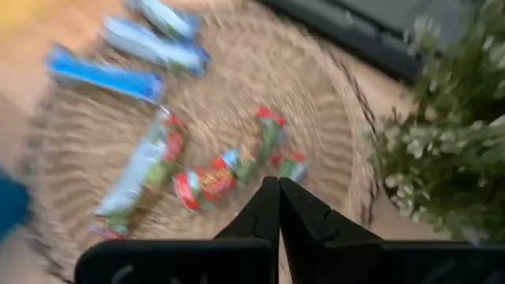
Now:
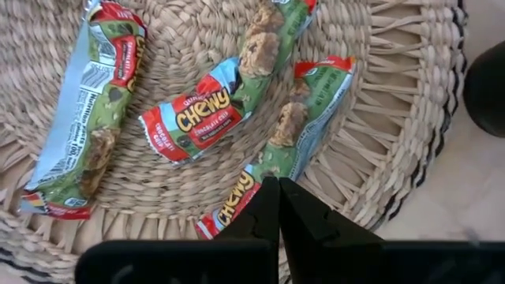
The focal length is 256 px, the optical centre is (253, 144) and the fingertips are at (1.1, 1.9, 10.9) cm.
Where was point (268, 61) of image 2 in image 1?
[256, 154]
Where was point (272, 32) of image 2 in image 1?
[260, 139]
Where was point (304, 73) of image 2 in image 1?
[278, 163]
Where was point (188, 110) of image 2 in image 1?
[204, 176]
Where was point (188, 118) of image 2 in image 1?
[205, 181]
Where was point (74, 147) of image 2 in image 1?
[131, 193]
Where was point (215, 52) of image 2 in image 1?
[226, 147]
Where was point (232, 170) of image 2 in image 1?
[227, 221]
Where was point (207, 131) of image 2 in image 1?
[215, 190]
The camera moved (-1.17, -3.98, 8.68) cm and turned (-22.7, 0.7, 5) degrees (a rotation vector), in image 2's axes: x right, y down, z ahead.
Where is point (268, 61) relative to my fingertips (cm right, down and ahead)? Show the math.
Same point in image 1: (256, 154)
Lens distortion: small
With the camera's turn undone = (256, 154) rotated by (22.7, -0.7, -5) degrees = (249, 48)
Disparity in x = 249 − 268 = -19 px
Pixels from centre = 249 − 253 = -4 px
Depth = (focal length × move right − pixels from centre × move ahead) / disparity = (256 × (-1.17) − (-4) × 8.68) / (-19) = (-299.52 − (-34.72)) / (-19) = -264.8 / (-19) = 13.9 cm
Right of the camera = (x − centre x) × depth / focal length = (268 − 253) × 13.9 / 256 = 0.8 cm
Down from the camera = (y − centre y) × depth / focal length = (61 − 144) × 13.9 / 256 = -4.5 cm
Offset = (right, down, depth) − fingertips = (0.8, -4.5, 13.9) − (1.1, 1.9, 10.9) = (-0.3, -6.4, 3.0) cm
Between the fingers? no
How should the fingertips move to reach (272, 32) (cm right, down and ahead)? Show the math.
Same point in image 1: (260, 139)
Lens distortion: small
With the camera's turn undone = (260, 139) rotated by (22.7, -0.7, -5) degrees = (252, 31)
Disparity in x = 252 − 272 = -20 px
Pixels from centre = 252 − 253 = -1 px
Depth = (focal length × move right − pixels from centre × move ahead) / disparity = (256 × (-1.17) − (-1) × 8.68) / (-20) = (-299.52 − (-8.68)) / (-20) = -290.84 / (-20) = 14.5 cm
Right of the camera = (x − centre x) × depth / focal length = (272 − 253) × 14.5 / 256 = 1.1 cm
Down from the camera = (y − centre y) × depth / focal length = (32 − 144) × 14.5 / 256 = -6.3 cm
Offset = (right, down, depth) − fingertips = (1.1, -6.3, 14.5) − (1.1, 1.9, 10.9) = (0.0, -8.2, 3.6) cm
Between the fingers? no
